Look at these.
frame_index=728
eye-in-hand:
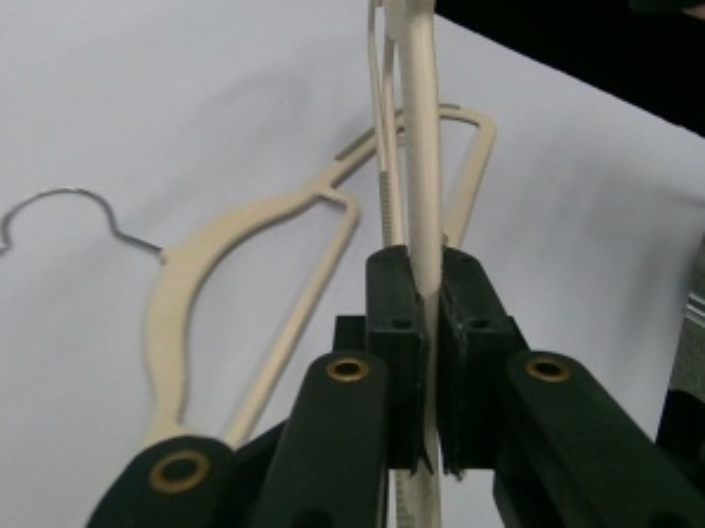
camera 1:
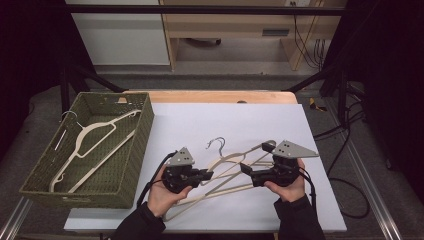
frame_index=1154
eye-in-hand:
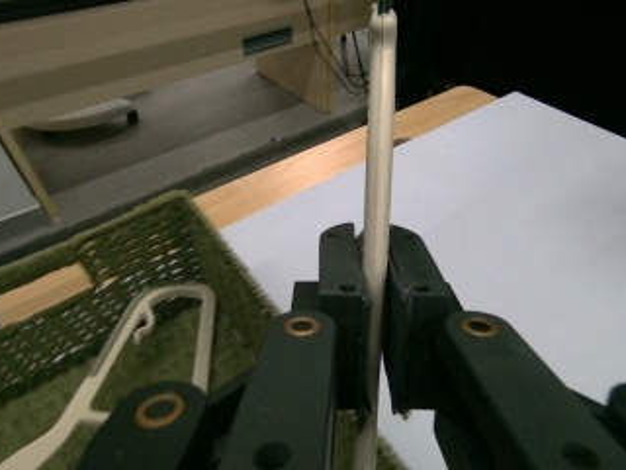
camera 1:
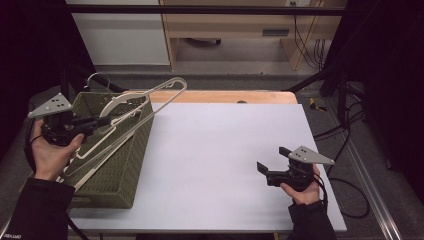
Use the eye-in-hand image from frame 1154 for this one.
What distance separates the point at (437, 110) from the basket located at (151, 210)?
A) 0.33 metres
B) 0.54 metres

B) 0.54 metres

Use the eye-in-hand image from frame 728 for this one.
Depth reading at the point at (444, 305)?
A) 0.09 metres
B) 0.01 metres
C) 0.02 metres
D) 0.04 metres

A) 0.09 metres

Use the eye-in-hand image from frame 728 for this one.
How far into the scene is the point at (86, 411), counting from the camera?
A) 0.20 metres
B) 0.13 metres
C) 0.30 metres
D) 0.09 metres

A) 0.20 metres

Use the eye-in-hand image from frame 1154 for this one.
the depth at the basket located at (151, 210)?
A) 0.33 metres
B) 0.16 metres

A) 0.33 metres

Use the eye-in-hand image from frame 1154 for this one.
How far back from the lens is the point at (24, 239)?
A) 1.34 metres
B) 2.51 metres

A) 1.34 metres

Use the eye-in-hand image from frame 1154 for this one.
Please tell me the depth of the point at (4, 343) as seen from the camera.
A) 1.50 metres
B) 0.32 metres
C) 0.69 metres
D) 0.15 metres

B) 0.32 metres

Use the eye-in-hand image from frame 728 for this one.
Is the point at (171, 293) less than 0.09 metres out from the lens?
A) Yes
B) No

B) No

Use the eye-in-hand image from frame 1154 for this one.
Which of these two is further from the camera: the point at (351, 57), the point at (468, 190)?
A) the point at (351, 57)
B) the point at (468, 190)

A) the point at (351, 57)

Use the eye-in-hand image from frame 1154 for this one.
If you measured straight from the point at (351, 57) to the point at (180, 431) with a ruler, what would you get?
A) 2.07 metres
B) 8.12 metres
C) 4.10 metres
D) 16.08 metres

A) 2.07 metres

